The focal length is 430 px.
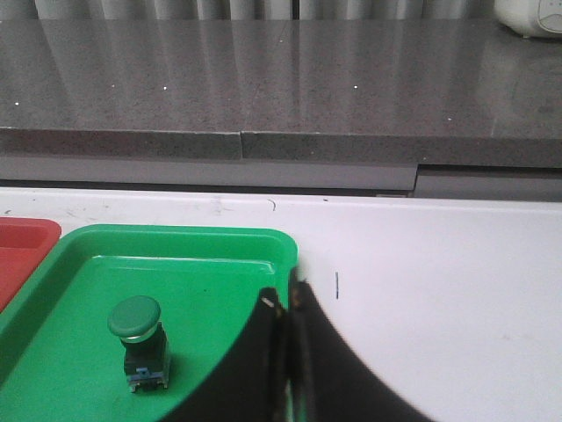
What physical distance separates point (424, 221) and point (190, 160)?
1.015 ft

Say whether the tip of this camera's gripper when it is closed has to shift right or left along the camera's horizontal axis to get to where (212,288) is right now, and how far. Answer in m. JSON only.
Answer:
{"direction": "left", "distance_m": 0.070}

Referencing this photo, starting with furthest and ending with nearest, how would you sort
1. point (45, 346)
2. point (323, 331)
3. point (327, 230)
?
point (327, 230), point (45, 346), point (323, 331)

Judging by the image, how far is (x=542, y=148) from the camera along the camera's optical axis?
1.674 ft

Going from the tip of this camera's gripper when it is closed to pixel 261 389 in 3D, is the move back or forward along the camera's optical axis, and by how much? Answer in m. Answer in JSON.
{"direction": "back", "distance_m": 0.048}

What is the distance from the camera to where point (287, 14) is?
102.6cm

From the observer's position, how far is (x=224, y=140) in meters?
0.544

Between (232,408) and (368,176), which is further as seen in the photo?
(368,176)

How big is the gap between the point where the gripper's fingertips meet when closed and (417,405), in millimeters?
277

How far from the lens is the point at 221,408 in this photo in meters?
0.064

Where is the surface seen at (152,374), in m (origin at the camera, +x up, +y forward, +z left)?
(-0.134, 0.336, 0.097)

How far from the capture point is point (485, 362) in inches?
14.51

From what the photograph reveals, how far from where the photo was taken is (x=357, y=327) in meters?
0.403

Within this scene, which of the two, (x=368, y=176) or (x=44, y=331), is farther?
(x=368, y=176)

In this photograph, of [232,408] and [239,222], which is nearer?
[232,408]

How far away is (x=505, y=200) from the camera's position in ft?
1.870

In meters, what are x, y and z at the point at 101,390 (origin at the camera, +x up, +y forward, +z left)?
(-0.152, 0.350, 0.142)

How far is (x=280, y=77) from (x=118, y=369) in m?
0.499

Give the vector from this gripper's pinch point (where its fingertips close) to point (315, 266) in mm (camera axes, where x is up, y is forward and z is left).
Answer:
(-40, 355, -38)

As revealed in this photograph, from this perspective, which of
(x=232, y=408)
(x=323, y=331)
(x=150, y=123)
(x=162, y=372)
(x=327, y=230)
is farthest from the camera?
(x=150, y=123)

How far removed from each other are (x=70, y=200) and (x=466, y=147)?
51.7cm

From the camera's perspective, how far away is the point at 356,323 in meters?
0.407

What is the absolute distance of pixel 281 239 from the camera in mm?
462

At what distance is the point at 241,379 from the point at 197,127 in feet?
1.655

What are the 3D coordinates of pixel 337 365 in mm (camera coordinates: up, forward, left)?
(-29, 76, -10)

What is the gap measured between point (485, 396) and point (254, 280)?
0.229 meters

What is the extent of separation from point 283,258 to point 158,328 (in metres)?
0.157
